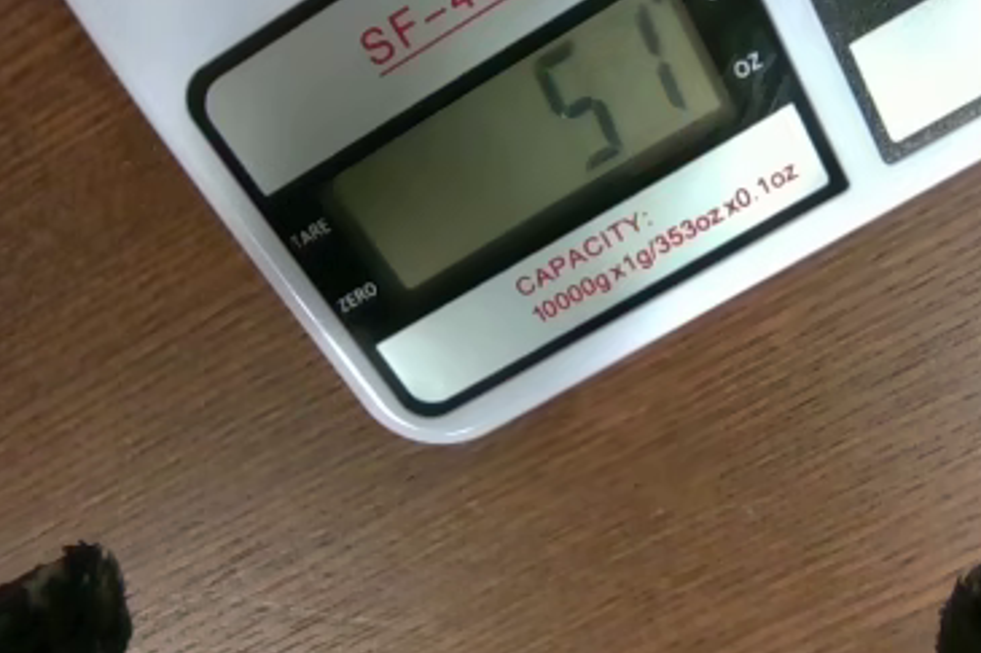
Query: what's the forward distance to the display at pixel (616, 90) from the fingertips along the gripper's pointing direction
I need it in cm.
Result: 4.1 centimeters or so.
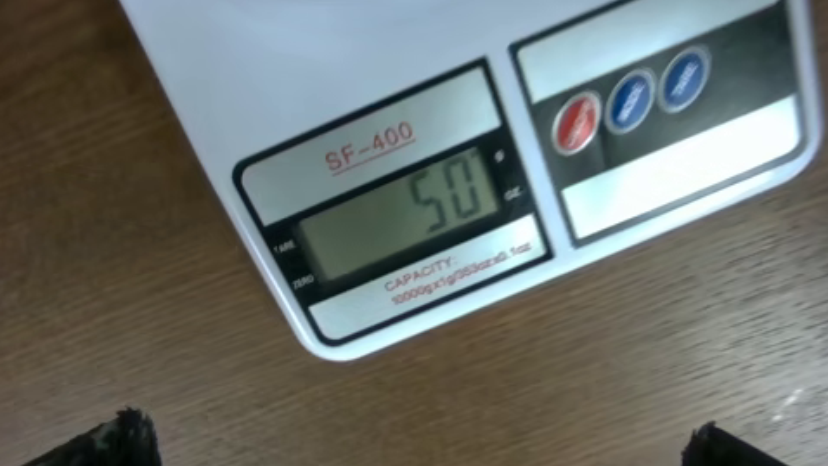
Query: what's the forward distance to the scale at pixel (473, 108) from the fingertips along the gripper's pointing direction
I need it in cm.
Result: 6.9 centimeters or so.
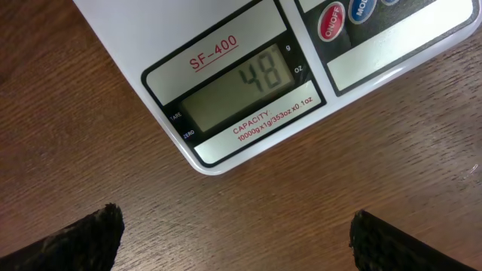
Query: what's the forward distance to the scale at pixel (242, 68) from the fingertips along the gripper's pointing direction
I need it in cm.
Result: 4.1 centimeters or so.
